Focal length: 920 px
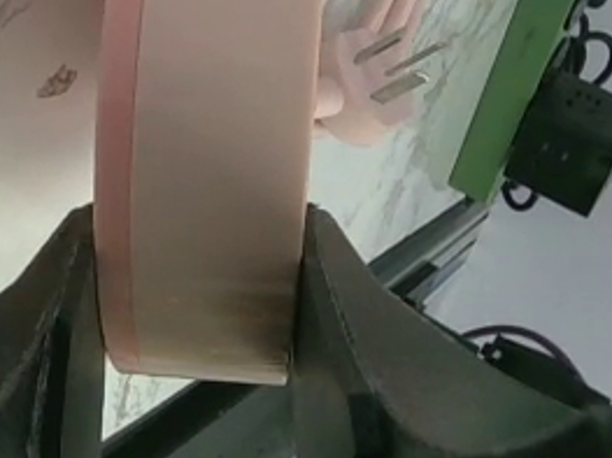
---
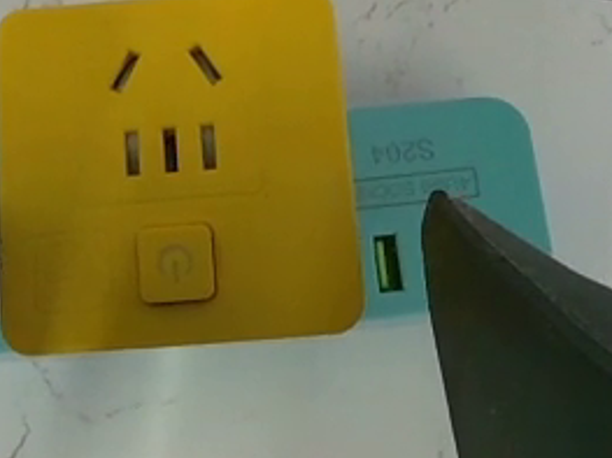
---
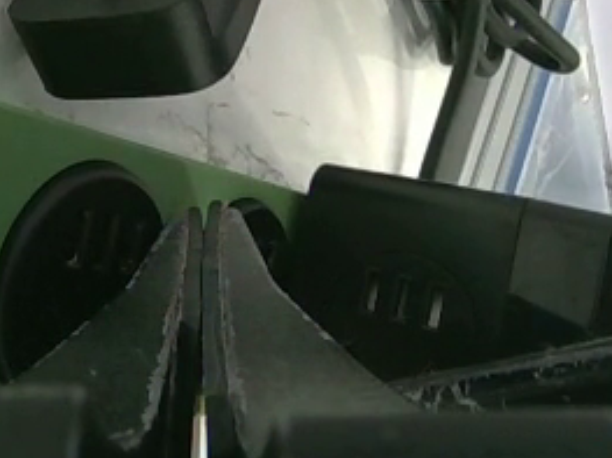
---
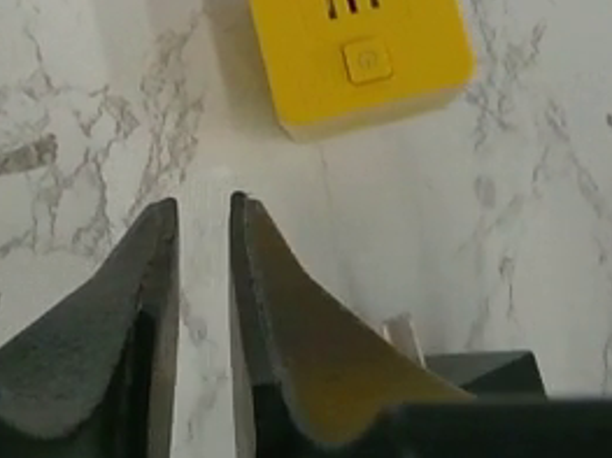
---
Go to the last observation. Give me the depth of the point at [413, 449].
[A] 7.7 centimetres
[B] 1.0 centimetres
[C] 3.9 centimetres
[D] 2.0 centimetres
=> C
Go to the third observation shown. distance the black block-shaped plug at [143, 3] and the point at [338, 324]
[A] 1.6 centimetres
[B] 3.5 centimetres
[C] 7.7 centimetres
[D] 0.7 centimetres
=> C
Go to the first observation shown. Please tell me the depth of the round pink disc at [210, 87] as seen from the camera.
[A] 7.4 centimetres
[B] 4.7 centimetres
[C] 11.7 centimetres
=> C
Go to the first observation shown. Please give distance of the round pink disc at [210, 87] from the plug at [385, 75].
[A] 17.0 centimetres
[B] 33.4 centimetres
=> A
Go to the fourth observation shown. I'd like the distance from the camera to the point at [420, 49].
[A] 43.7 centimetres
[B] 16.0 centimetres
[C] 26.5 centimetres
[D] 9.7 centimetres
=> C
